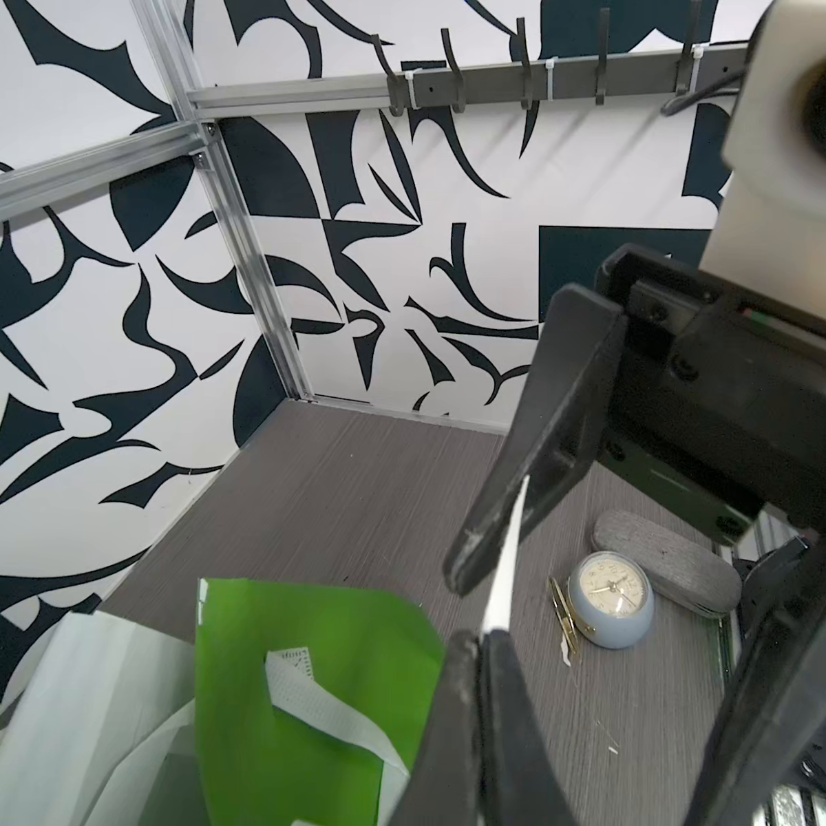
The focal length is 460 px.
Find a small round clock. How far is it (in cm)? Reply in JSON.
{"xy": [612, 597], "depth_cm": 47.2}
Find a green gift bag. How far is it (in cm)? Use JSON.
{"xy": [282, 776], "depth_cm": 23.8}
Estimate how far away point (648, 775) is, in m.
0.40
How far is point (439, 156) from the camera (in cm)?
58.9
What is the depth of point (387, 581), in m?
0.56
